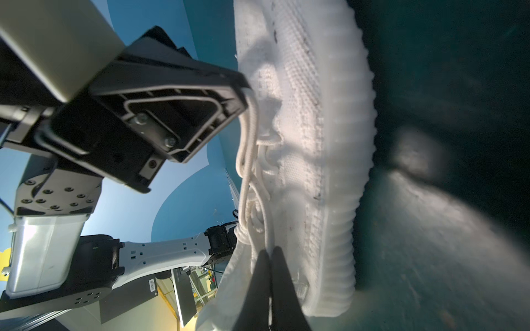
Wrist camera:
Tell me where the shoe is, measured from the fingertips: x, y, z in m, camera axes x right, y down, z forward.
=> [0.020, -0.044, 0.005]
What is the vector from the point where the gripper's fingertips close together to the ribbed sole? Camera axes: x right, y down, z forward. Unit: m.
=> [0.034, -0.072, -0.017]
Starting at the gripper's fingertips, how far do you go along each camera axis (x right, y down, z forward) to get to the laced tongue? Answer in m as x, y, z.
=> [-0.009, -0.051, 0.010]
